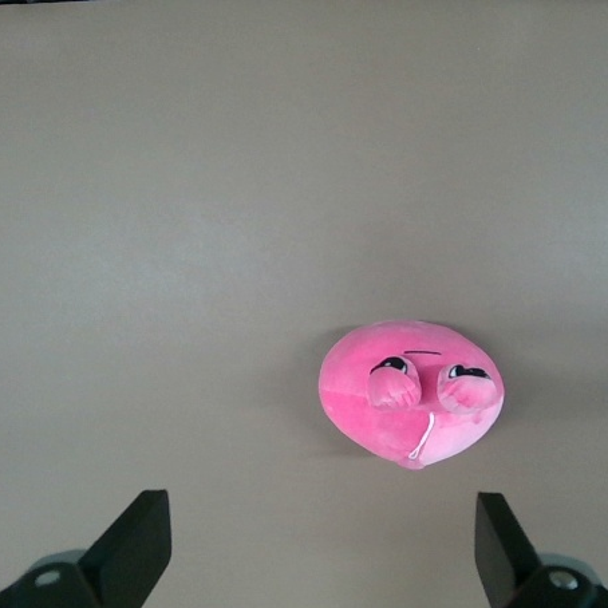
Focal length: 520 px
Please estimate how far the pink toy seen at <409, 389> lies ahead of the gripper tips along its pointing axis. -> 260mm
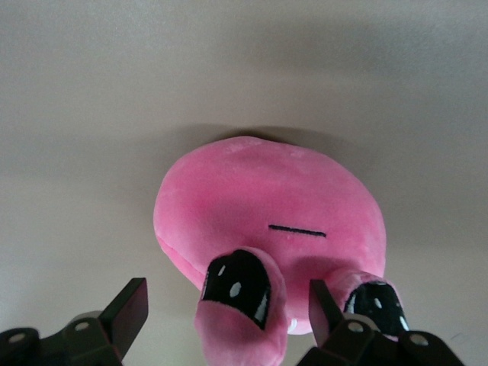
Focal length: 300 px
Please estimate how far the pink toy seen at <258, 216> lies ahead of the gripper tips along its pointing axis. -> 22mm
